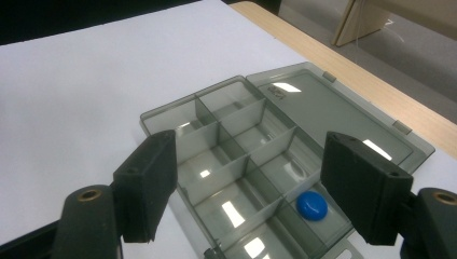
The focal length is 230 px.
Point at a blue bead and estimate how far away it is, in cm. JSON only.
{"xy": [312, 203], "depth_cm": 21.8}
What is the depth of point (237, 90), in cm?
29.4
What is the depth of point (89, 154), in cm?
25.0
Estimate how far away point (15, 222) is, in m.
0.203
